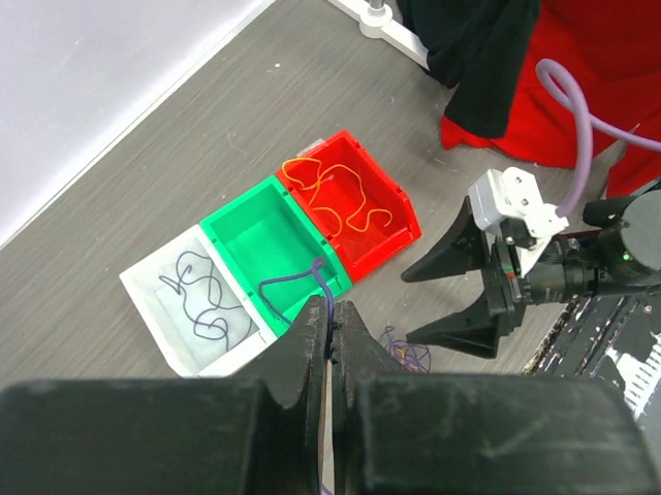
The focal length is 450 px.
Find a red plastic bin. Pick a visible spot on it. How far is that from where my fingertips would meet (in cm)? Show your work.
Where the fingertips would meet: pixel (327, 304), depth: about 14.9 cm
Red plastic bin: pixel (369, 236), depth: about 65.2 cm
Ahead = object depth - fingertip depth = 65.2 - 14.9 = 50.3 cm
Right of the fingertips: about 5.3 cm
Down from the fingertips: about -3.8 cm
Distance = sqrt(ahead^2 + right^2 + down^2) = sqrt(50.3^2 + 5.3^2 + (-3.8)^2) = 50.7 cm
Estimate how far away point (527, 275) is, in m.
0.346
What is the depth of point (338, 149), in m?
0.635
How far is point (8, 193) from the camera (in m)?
0.653
